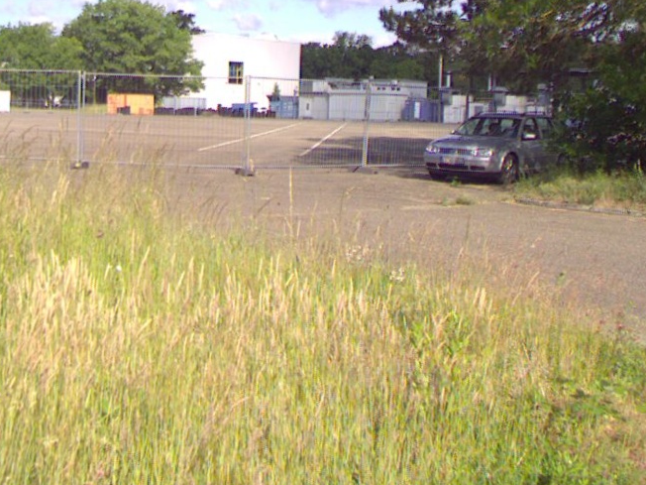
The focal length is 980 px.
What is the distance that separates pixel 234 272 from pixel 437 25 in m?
20.0

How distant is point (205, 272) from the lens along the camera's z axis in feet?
22.3

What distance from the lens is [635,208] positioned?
16430 mm

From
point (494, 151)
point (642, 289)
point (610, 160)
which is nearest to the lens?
point (642, 289)

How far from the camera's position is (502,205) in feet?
54.3

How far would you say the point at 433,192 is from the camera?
1820 cm

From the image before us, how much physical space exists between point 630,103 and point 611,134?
0.90 meters

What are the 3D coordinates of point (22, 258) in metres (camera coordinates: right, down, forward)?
(-1.69, 0.10, 5.41)

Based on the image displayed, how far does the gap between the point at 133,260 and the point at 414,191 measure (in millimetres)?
12758

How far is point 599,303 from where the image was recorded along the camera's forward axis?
8558 mm

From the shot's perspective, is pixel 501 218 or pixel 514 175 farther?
pixel 514 175

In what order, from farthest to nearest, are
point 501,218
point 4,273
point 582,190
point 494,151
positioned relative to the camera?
point 494,151, point 582,190, point 501,218, point 4,273

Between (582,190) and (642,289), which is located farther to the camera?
(582,190)

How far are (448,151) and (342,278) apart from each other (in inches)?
567

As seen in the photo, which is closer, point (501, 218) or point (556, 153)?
point (501, 218)

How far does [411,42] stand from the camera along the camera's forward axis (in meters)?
26.0

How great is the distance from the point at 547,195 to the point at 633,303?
943 cm

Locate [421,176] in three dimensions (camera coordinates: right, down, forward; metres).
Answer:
(2.00, -1.38, 21.67)

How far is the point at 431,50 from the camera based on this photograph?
24.5 meters

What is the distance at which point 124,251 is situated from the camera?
222 inches

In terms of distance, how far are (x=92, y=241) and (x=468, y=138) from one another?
16242mm

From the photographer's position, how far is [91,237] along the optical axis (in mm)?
5973

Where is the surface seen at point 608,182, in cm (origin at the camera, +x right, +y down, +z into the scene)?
(461, -100, 1765)
